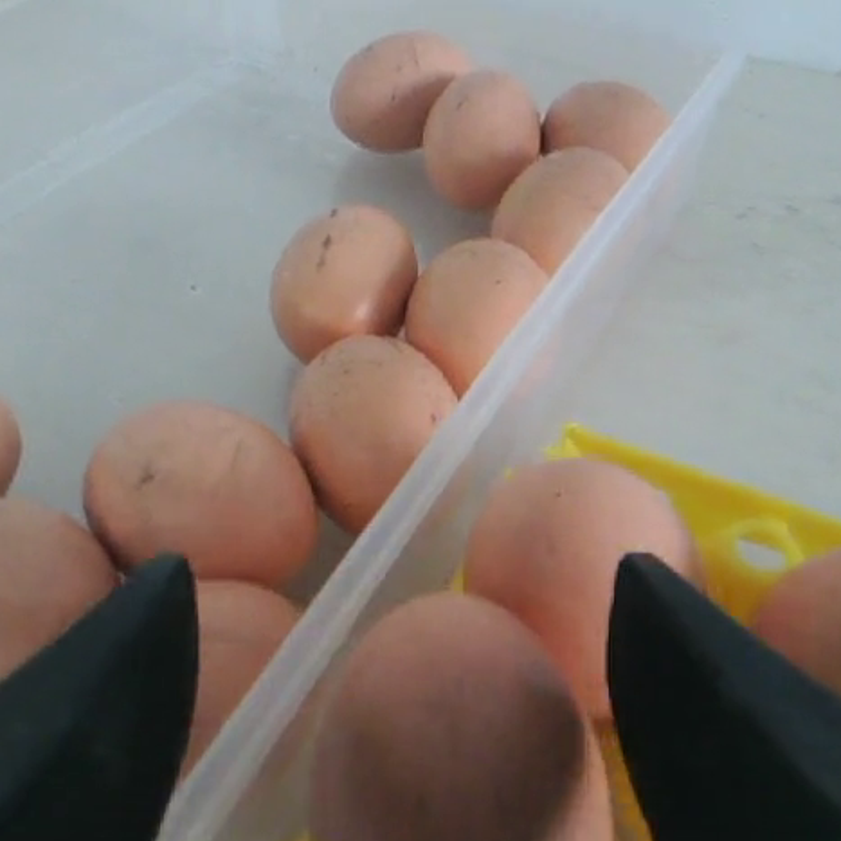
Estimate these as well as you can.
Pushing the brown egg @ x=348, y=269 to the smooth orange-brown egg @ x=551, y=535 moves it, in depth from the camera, closer
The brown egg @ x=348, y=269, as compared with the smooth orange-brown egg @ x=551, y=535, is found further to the left in the image.
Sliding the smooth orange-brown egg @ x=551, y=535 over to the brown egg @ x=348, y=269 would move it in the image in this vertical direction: up.
